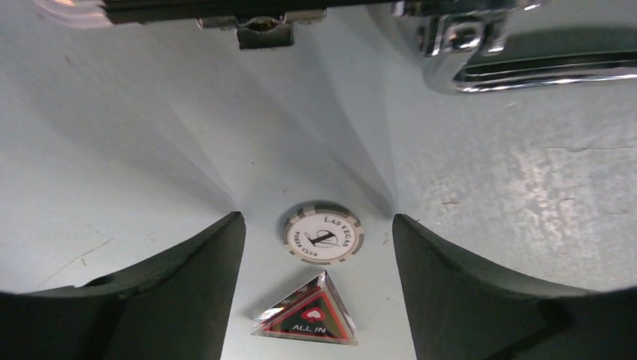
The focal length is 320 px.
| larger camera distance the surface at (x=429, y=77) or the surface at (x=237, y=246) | The surface at (x=237, y=246). |
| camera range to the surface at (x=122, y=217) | 154 mm. |
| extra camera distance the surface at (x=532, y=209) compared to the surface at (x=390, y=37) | 47 mm. |
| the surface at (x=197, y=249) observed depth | 97 mm. |
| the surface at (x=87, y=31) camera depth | 103 mm. |
